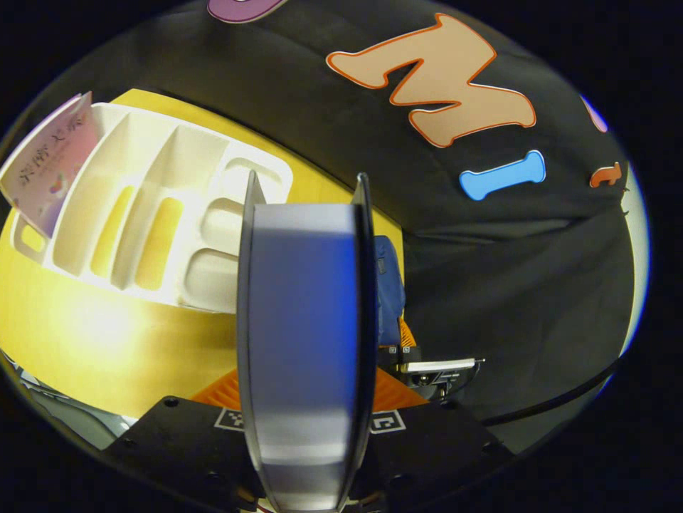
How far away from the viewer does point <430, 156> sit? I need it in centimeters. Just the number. 45.1
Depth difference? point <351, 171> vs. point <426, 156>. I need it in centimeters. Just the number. 12.5
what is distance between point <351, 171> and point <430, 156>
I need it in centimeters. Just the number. 21.9
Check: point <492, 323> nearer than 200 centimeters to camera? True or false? true
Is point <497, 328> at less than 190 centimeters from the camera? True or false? true
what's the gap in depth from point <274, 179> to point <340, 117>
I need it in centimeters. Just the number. 9.4
